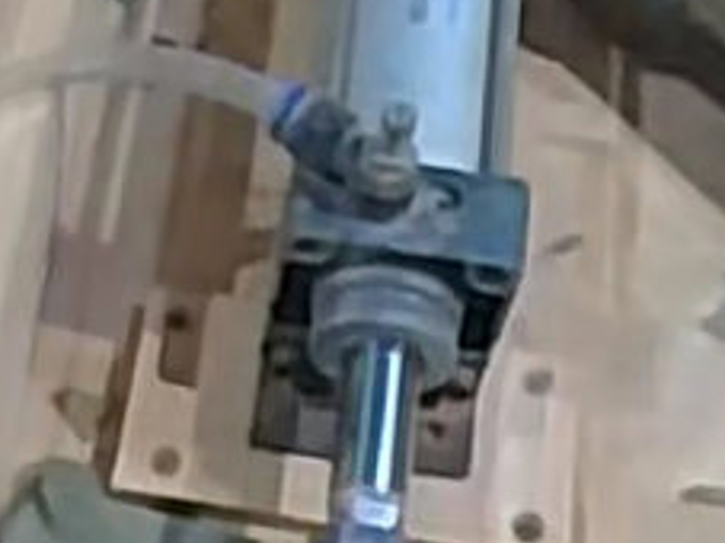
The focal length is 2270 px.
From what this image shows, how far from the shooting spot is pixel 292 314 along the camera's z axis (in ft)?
1.95

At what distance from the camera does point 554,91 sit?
2.281 feet

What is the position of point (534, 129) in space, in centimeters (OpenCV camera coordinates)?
(5.2, -4.3, 68.7)

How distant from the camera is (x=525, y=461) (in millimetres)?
621

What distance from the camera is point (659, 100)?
2.290 ft

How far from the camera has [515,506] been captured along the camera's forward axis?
61.6 cm

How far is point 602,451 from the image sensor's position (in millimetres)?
632

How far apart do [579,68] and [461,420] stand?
0.14 m

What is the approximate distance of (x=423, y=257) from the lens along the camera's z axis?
57.2 centimetres

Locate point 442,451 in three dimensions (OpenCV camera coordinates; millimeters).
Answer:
(21, 48, 611)

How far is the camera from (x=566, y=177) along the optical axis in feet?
2.22

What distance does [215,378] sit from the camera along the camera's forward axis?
2.034ft

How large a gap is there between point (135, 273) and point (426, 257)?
0.360 ft

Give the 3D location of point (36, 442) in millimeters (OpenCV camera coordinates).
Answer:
(-88, 46, 613)
